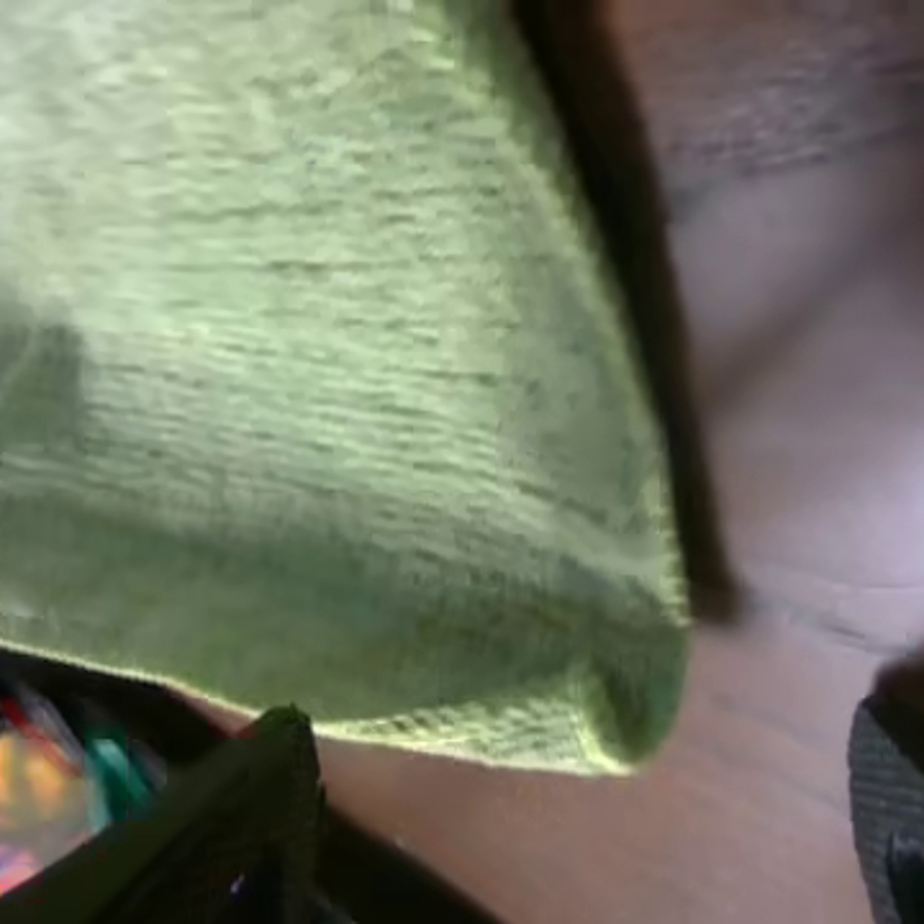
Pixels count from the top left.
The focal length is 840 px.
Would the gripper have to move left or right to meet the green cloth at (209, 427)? Looks like left.
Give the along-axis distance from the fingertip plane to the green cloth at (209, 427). Approximately 2.3 in.
